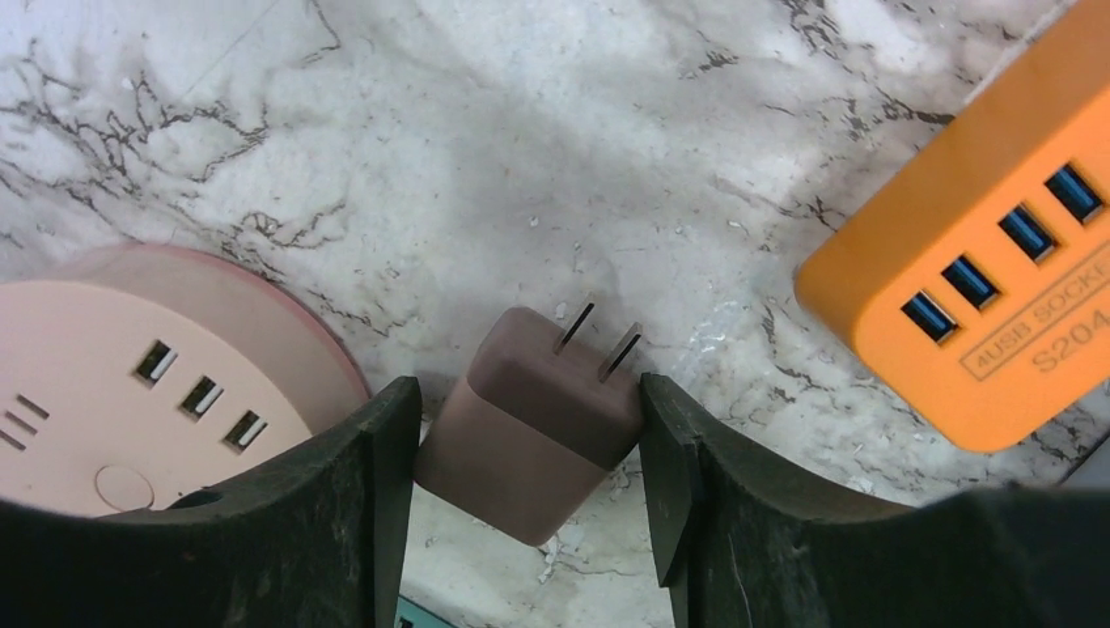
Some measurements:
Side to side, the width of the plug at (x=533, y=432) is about 1.6 in.
